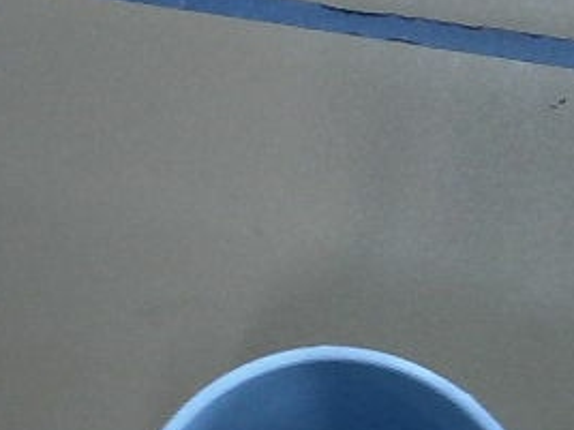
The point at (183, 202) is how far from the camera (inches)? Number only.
12.4
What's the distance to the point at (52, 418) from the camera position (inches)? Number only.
11.7
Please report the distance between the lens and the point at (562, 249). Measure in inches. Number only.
11.6
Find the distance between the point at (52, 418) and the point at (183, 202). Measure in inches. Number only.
3.1
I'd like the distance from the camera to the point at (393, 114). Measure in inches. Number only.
12.4
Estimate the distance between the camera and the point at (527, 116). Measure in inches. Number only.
12.2
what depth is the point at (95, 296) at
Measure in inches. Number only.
12.1
